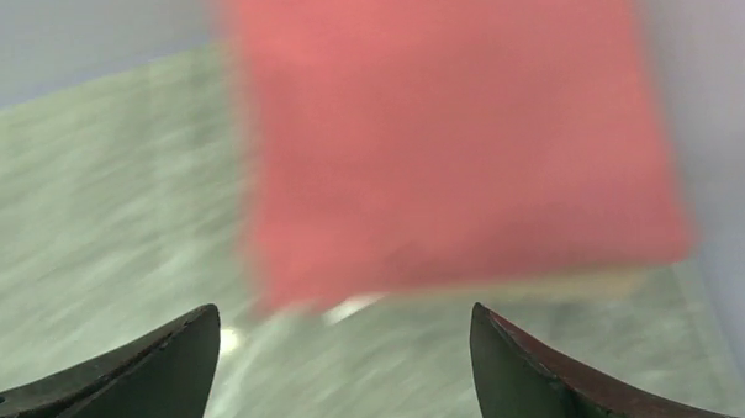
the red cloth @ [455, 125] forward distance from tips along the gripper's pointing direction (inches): 7.2
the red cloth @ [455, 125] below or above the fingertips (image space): above
